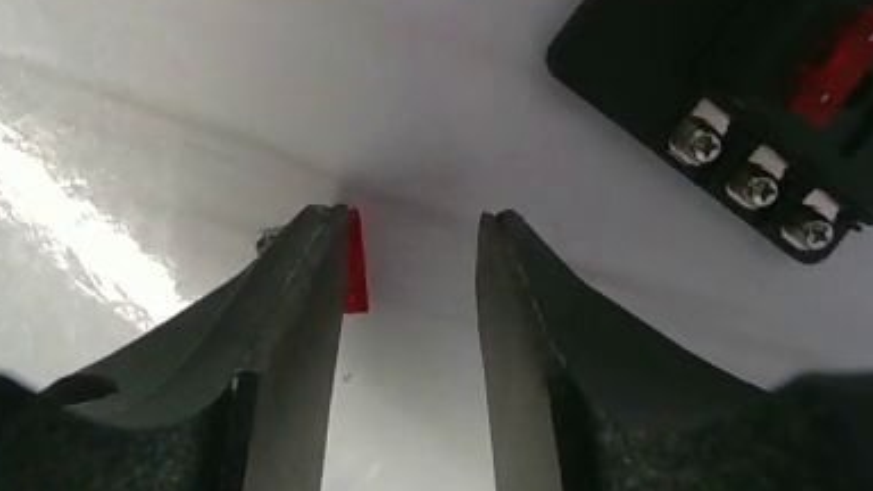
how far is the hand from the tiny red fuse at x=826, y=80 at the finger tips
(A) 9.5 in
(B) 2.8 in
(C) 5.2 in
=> B
